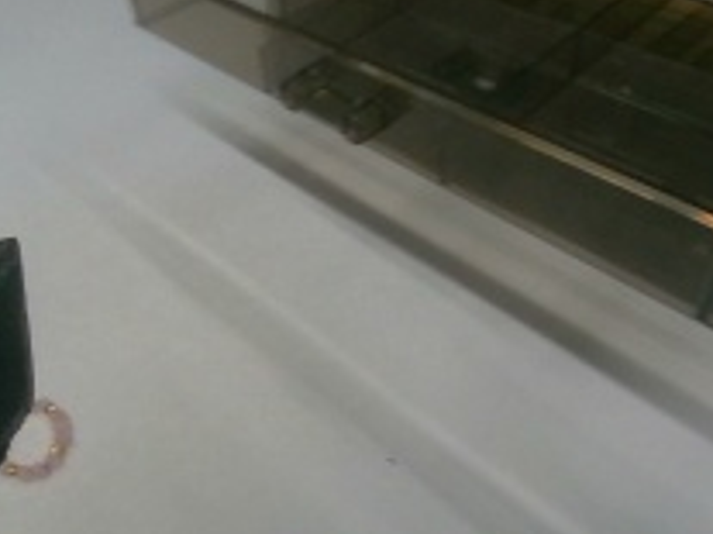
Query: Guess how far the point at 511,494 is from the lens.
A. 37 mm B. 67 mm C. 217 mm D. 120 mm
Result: C. 217 mm
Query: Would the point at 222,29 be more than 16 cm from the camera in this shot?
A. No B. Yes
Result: B. Yes
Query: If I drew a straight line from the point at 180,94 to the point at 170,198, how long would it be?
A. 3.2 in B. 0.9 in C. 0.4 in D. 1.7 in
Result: A. 3.2 in
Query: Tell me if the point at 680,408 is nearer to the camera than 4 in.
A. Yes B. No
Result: B. No
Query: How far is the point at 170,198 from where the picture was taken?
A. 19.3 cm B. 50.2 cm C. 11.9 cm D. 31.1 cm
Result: D. 31.1 cm
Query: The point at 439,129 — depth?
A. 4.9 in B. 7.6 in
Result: B. 7.6 in
